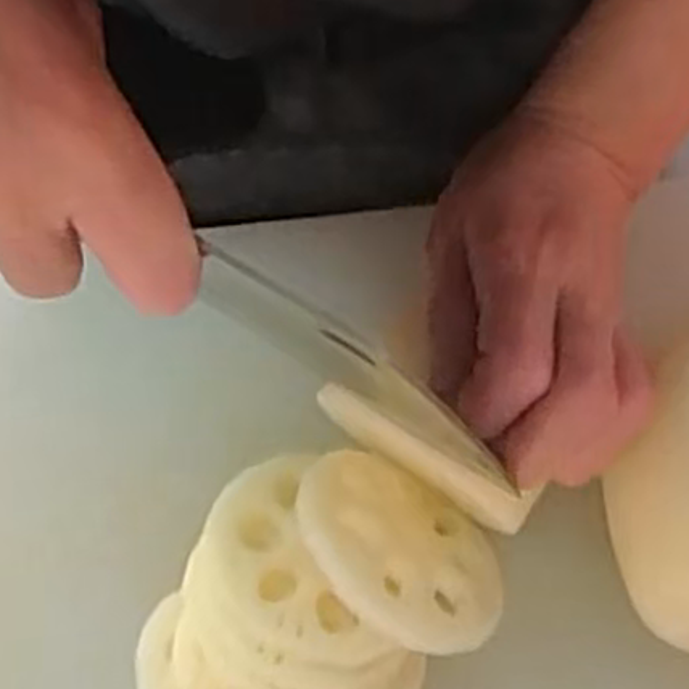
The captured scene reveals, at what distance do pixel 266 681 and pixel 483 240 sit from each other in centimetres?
14.7

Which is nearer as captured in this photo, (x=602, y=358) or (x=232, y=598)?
(x=602, y=358)

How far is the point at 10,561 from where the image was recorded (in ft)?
1.307

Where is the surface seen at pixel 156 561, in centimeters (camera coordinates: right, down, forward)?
(-6.3, 7.3, 38.9)

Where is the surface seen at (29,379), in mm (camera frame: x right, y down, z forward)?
(-110, 13, 413)

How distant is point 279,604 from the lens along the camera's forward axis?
35.0cm

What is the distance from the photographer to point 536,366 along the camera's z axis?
302 millimetres

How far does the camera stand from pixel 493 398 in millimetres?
303

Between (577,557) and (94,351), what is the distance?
182 mm

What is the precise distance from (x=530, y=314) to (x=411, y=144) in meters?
0.103

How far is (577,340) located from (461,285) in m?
0.043

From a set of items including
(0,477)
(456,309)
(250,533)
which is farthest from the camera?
(0,477)

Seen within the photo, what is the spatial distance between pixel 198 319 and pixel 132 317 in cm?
2.5

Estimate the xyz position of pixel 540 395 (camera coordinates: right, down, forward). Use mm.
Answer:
(52, 13, 303)

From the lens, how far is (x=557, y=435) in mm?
303

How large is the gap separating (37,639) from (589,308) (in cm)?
21.6

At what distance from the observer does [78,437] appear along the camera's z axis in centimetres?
40.6

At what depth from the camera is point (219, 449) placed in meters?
0.392

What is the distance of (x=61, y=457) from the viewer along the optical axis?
1.334ft

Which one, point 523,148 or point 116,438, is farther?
point 116,438

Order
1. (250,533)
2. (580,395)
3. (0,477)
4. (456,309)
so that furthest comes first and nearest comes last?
(0,477) → (250,533) → (456,309) → (580,395)

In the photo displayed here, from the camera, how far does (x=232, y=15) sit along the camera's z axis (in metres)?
0.259

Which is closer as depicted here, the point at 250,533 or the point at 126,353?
the point at 250,533
